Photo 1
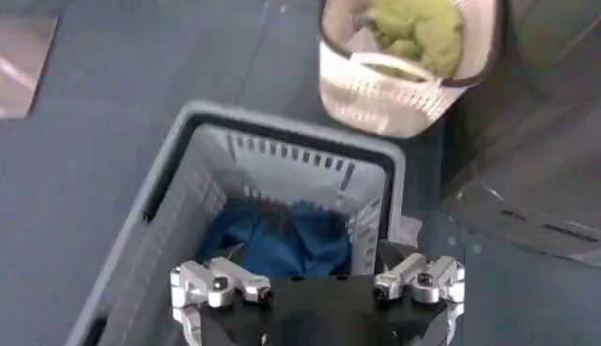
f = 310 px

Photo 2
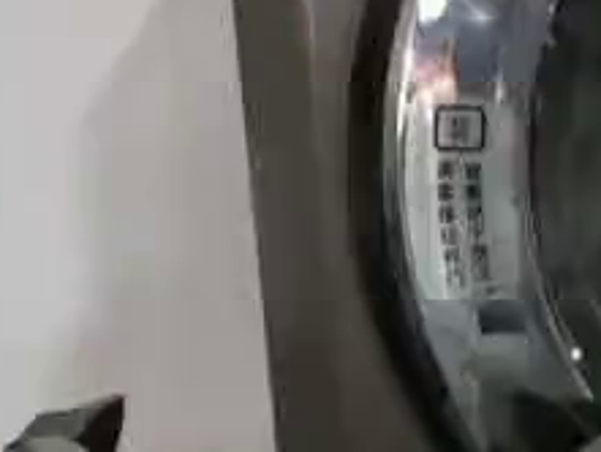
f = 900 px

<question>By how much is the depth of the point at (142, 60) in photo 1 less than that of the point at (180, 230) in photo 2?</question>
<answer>49.7 centimeters.</answer>
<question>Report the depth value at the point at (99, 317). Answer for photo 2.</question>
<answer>Approx. 127.8 centimeters.</answer>
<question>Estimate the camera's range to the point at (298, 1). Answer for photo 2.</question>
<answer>Approx. 47.6 centimeters.</answer>
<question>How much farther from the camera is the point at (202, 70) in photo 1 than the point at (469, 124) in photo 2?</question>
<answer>32.1 centimeters.</answer>
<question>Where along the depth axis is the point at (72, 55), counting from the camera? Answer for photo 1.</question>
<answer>Approx. 76.9 centimeters.</answer>
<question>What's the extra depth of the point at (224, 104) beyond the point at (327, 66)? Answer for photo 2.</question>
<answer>Approx. 77.6 centimeters.</answer>
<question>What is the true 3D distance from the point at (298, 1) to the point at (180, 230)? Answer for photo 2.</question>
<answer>Approx. 82.0 centimeters.</answer>
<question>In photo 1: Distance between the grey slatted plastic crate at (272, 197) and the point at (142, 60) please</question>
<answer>Approx. 52.0 centimeters.</answer>
